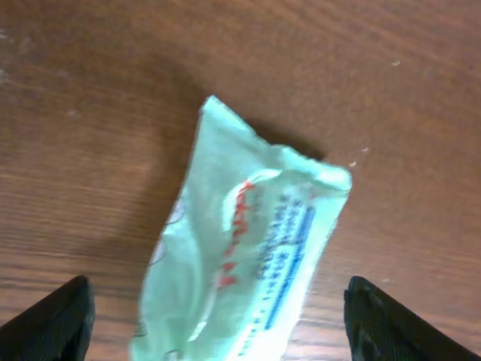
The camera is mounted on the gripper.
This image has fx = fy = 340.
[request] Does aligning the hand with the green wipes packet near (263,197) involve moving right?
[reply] Yes.
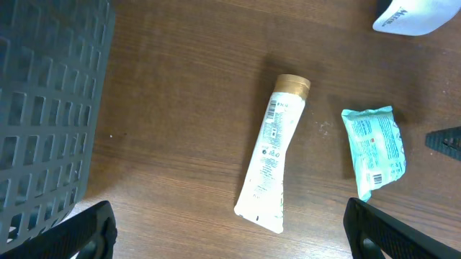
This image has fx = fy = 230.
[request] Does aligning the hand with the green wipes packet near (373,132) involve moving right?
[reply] Yes.
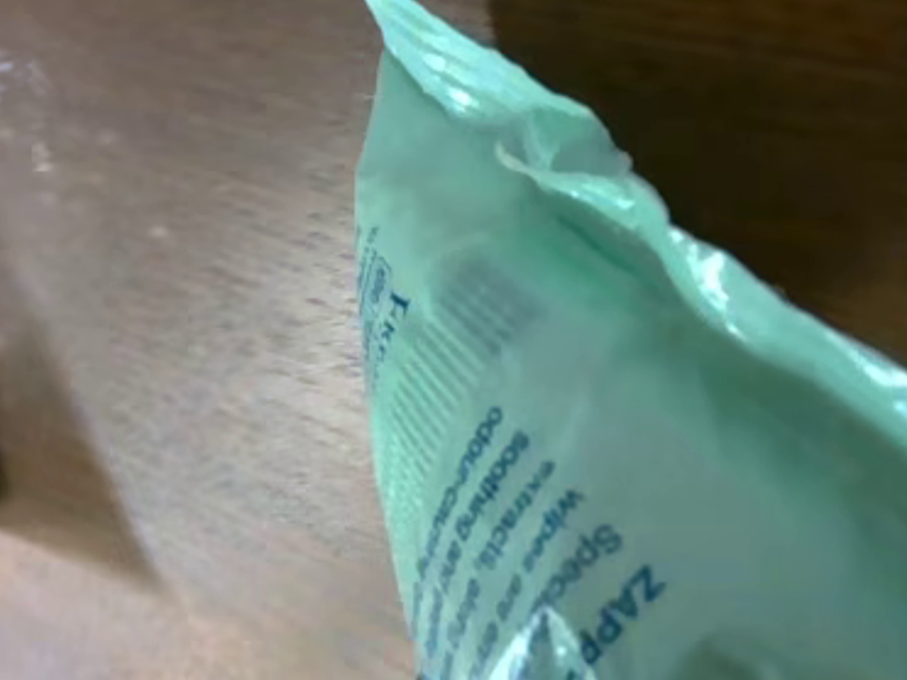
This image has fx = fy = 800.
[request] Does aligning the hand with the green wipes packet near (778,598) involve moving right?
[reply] Yes.
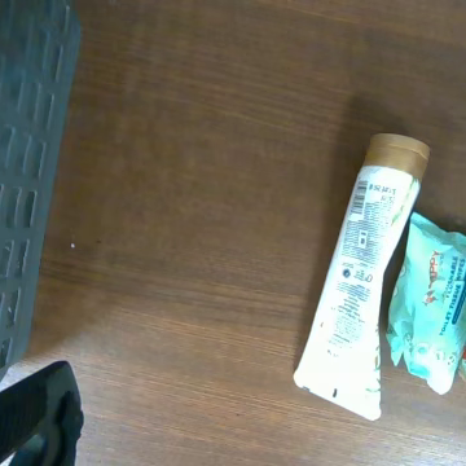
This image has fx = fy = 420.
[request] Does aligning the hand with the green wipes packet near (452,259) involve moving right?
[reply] Yes.
